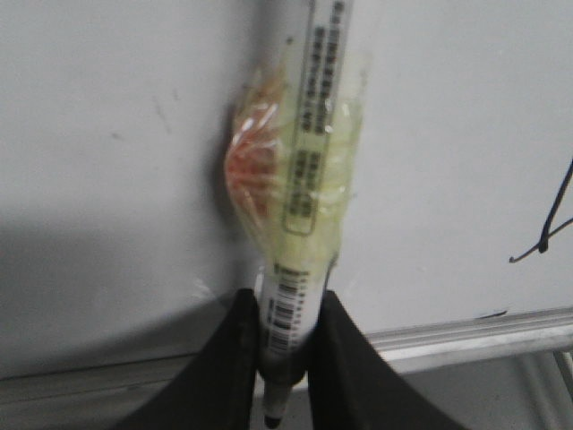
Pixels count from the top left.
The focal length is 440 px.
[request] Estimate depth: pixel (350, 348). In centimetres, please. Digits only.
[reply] 8.5
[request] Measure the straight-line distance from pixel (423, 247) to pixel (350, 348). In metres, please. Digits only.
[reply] 0.065
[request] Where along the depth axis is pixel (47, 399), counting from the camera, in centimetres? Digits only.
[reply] 12.1
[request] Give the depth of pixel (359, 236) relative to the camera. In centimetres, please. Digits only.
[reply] 13.2
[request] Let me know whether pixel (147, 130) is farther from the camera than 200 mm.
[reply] no
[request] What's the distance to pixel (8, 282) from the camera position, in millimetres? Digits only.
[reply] 106
